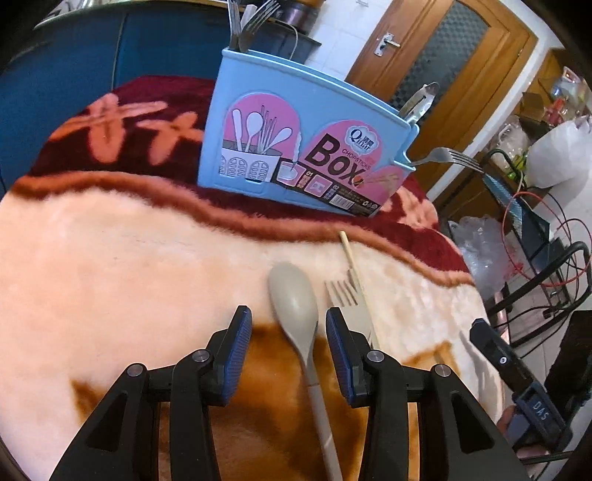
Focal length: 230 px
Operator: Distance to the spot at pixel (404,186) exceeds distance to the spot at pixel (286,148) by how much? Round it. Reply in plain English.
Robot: 18 centimetres farther.
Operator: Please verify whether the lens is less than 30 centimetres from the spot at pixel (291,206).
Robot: Yep
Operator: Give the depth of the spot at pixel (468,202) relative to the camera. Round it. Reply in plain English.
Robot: Depth: 63 centimetres.
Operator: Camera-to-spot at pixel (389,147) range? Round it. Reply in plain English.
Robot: Roughly 16 centimetres.
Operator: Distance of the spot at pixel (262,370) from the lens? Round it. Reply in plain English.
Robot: Depth: 11 centimetres.
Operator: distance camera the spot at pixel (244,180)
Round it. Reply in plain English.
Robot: Looks like 17 centimetres.
